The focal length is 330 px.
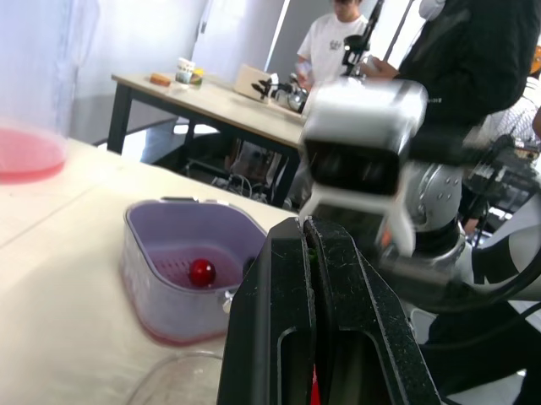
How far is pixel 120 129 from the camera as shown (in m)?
1.302

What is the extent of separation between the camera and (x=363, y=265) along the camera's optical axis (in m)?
0.068

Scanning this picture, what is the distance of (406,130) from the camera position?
0.394 feet

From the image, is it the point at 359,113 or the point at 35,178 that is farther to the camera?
the point at 35,178

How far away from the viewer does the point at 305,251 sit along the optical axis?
2.83 inches

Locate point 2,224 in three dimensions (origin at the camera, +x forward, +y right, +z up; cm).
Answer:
(35.9, -29.6, -1.9)

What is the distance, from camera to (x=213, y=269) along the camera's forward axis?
36.0cm

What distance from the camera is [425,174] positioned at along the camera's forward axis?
0.244 metres

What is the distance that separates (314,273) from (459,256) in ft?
0.907

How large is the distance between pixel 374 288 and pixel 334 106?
78 millimetres

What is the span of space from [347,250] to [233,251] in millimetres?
346

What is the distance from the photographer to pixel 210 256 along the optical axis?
0.400 m

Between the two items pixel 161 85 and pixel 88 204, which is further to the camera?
pixel 161 85

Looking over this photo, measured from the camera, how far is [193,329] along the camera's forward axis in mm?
293

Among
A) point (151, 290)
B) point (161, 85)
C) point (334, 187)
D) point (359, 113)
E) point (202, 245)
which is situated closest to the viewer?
point (359, 113)

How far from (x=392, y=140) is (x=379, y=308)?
0.255 ft

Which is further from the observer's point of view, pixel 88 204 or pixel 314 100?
pixel 88 204

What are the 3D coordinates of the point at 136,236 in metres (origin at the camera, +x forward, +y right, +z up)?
(0.287, -0.119, -0.026)

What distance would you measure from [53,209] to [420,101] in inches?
17.44

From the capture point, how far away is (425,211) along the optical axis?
0.262 m

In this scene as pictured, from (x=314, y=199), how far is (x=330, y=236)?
0.088 meters

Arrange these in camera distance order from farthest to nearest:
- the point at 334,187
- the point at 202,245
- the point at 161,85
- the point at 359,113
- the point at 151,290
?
1. the point at 161,85
2. the point at 202,245
3. the point at 151,290
4. the point at 334,187
5. the point at 359,113

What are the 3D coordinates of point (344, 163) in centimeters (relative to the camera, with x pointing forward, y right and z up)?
(14.0, 3.0, 1.8)
